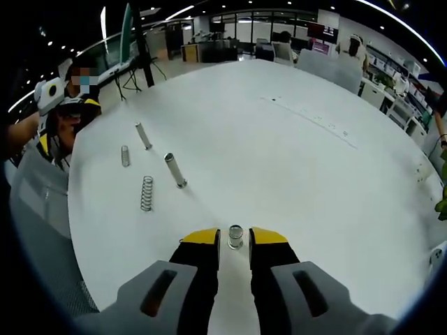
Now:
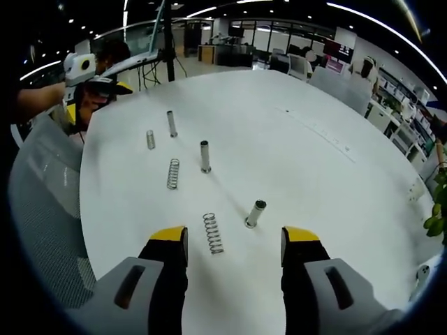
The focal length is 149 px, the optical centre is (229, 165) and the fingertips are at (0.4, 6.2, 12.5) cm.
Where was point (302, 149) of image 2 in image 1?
[294, 141]
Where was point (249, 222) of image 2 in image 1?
[231, 244]
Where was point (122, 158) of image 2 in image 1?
[101, 180]
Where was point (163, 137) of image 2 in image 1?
[137, 151]
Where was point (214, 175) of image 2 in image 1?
[190, 189]
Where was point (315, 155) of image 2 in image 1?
[309, 146]
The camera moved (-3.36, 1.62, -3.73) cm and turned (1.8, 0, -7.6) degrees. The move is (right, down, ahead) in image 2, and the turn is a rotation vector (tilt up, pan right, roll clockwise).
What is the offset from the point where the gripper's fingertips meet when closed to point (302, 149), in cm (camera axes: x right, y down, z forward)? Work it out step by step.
Match in image 1: (294, 141)
Lens distortion: small
Without the rotation = (294, 141) rotated by (-1.8, 0, 7.6) degrees = (296, 155)
Parallax in x = 296 − 302 = -6 px, too small to triangulate
Depth by eye ≈ 29.9 cm
Right of the camera ≈ 16.3 cm
Down from the camera ≈ -3.6 cm
From the fingertips = (right, down, depth) − fingertips = (16.3, -3.6, 29.9) − (0.4, 6.2, 12.5) = (15.9, -9.8, 17.4) cm
Would the fingertips close on that exact spot? no
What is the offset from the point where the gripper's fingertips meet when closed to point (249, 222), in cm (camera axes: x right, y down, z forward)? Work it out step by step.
Match in image 1: (231, 244)
Lens distortion: too large to triangulate
Depth by eye ≈ 17.8 cm
Right of the camera ≈ 2.6 cm
Down from the camera ≈ 7.4 cm
From the fingertips = (right, down, depth) − fingertips = (2.6, 7.4, 17.8) − (0.4, 6.2, 12.5) = (2.2, 1.2, 5.3) cm
Would the fingertips close on that exact spot? no
